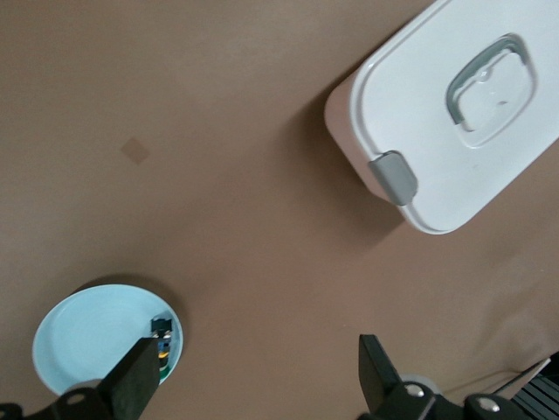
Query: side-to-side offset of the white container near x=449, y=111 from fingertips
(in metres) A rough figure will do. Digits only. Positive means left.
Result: -0.20
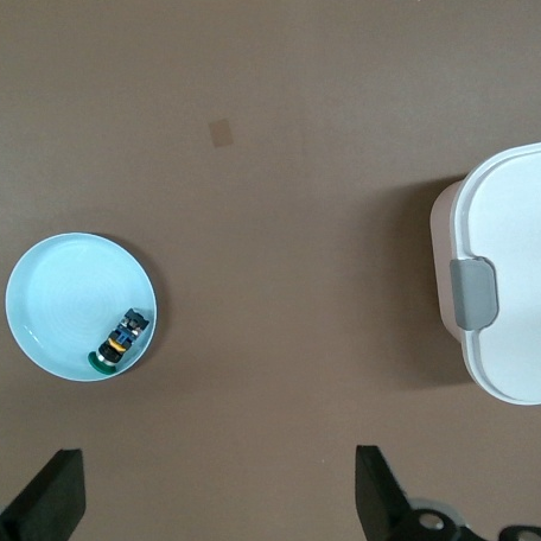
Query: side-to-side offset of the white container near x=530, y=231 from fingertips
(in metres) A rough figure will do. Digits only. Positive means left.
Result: -0.25
